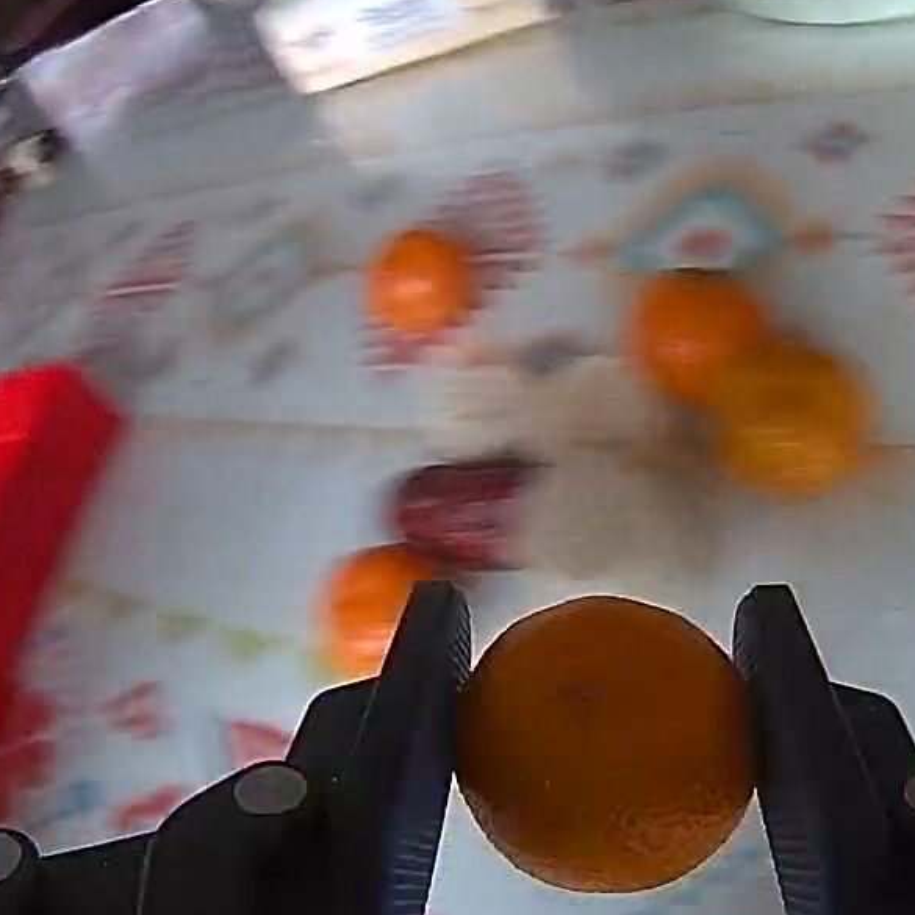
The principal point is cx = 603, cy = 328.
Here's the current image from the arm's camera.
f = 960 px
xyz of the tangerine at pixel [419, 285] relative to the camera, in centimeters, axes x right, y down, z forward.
-5.2, -2.2, 28.6

